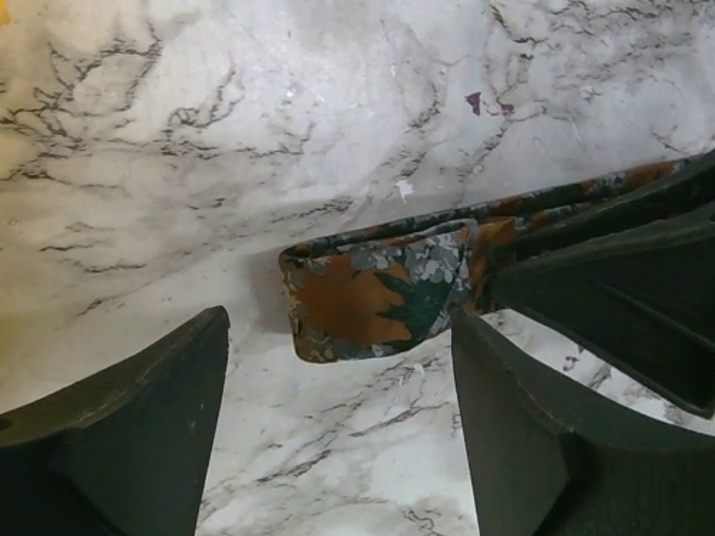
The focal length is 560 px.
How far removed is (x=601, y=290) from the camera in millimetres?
184

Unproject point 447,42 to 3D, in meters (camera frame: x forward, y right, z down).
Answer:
(0.212, 0.035, -0.086)

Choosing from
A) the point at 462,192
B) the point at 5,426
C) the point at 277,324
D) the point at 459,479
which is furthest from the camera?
the point at 459,479

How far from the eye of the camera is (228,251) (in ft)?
0.633

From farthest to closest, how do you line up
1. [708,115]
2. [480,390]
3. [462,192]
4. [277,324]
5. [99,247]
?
[708,115], [462,192], [277,324], [99,247], [480,390]

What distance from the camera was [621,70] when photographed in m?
0.253

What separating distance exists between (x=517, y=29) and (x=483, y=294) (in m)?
0.110

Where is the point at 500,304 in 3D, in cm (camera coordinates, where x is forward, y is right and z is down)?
(20.7, 5.3, 1.3)

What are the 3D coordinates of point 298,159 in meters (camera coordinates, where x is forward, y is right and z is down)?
(0.196, -0.021, -0.038)

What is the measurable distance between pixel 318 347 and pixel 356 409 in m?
0.057

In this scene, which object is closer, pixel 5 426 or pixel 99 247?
pixel 5 426

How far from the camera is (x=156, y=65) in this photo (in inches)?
6.71

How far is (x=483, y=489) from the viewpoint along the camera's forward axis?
112 millimetres

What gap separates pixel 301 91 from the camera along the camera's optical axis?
0.628 ft

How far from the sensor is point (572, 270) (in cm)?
18.6

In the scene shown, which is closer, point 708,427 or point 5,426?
point 5,426

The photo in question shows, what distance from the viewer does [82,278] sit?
0.175 meters

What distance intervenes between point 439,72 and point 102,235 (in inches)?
5.27

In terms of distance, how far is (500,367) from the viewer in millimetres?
101

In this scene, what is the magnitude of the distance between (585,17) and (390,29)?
0.097 m

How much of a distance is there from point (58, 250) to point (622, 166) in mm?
243

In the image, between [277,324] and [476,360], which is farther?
[277,324]

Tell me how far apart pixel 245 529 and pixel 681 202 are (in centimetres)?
20.2
